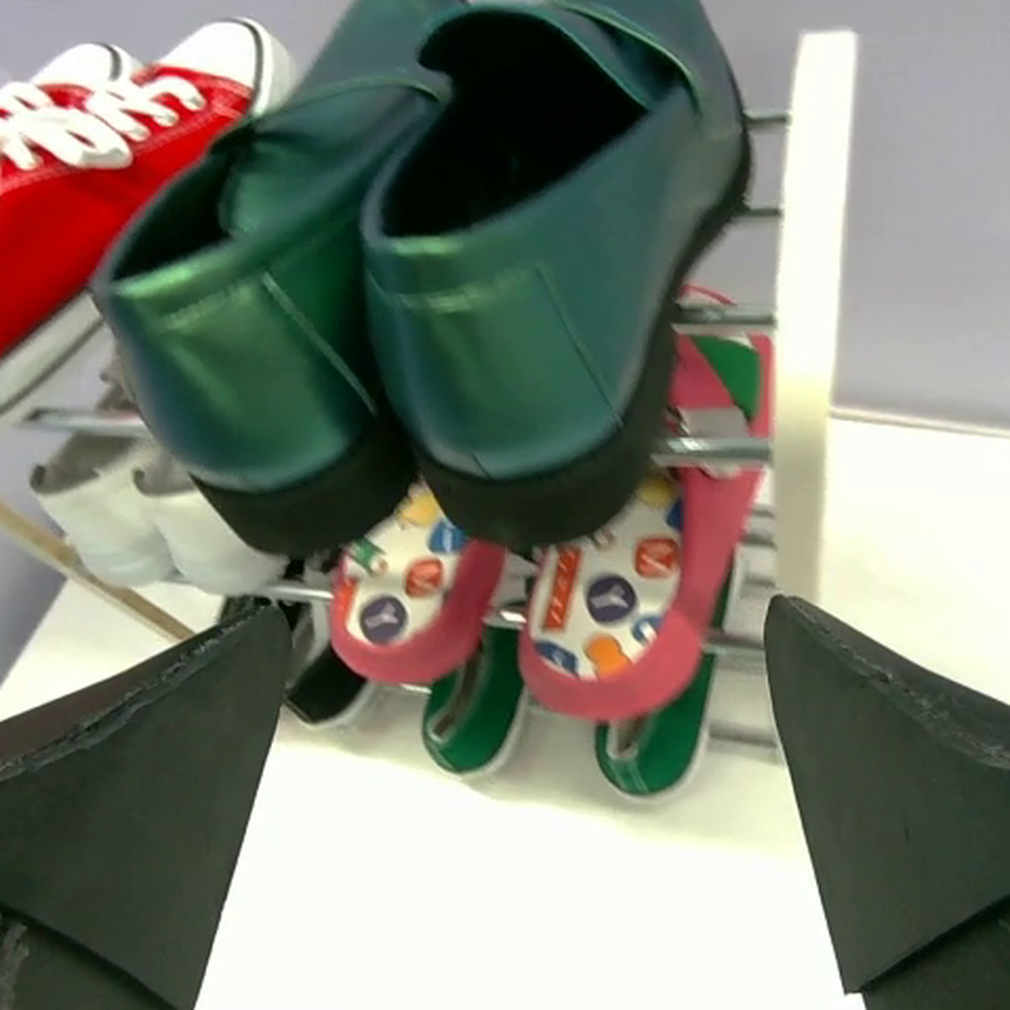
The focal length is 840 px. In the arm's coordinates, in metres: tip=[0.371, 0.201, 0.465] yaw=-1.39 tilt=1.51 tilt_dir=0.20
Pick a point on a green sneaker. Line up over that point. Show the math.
Green sneaker: pixel (537, 226)
Spot straight below the gripper: (713, 965)
Offset right in the image ≈ 0.006 m (as if seen from straight overhead; perspective puts the point's pixel left of the landing spot)
Offset up in the image ≈ 0.092 m
Image right, in the arm's axes = (cos(yaw), sin(yaw)) = (cos(-1.39), sin(-1.39)) = (0.180, -0.984)
Image up, in the arm's axes = (-sin(yaw), cos(yaw)) = (0.984, 0.180)
Move = offset right × image right + offset up × image up = 0.006 × (0.180, -0.984) + 0.092 × (0.984, 0.180) = (0.092, 0.011) m
Target = tip + move = (0.371, 0.201) + (0.092, 0.011) = (0.463, 0.212) m
Distance to move = √(0.092² + 0.011²) = 0.093 m
Lined up to begin with (within 0.02 m)? 0.093 ≥ 0.02, so no
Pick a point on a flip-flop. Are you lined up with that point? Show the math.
Flip-flop: pixel (415, 583)
Spot straight below the gripper: (713, 965)
Offset right in the image ≈ -0.113 m
Offset up in the image ≈ 0.144 m
Image right, in the arm's axes = (cos(yaw), sin(yaw)) = (cos(-1.39), sin(-1.39)) = (0.180, -0.984)
Image up, in the arm's axes = (-sin(yaw), cos(yaw)) = (0.984, 0.180)
Move = offset right × image right + offset up × image up = -0.113 × (0.180, -0.984) + 0.144 × (0.984, 0.180) = (0.121, 0.137) m
Target = tip + move = (0.371, 0.201) + (0.121, 0.137) = (0.492, 0.338) m
Distance to move = √(0.121² + 0.137²) = 0.183 m
Lined up (within 0.02 m)? 0.183 ≥ 0.02, so no
